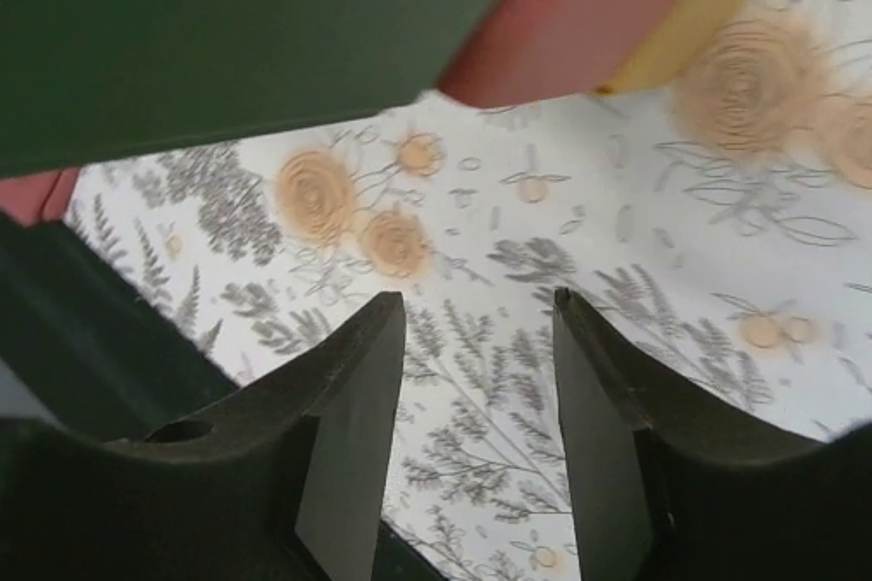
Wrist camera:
the red cloth at pixel (37, 197) left/right of gripper: left
forward reach from the fingertips to the red cloth at pixel (37, 197) (cm): 14.7
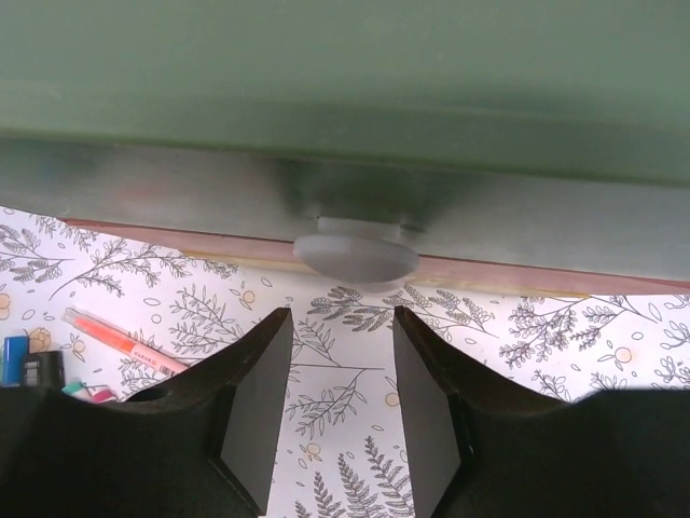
the blue marker at pixel (15, 344) left/right of gripper: left
forward reach from the fingertips to the blue marker at pixel (15, 344) (cm): 5.1
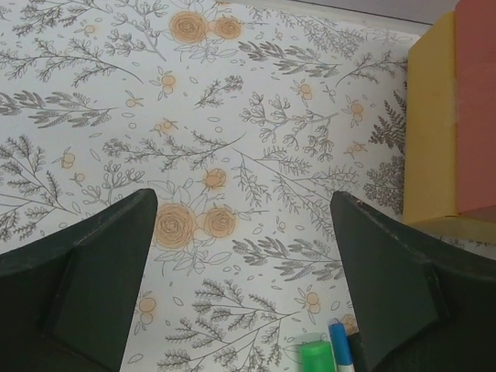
the blue marker at pixel (341, 349) left/right of gripper: right
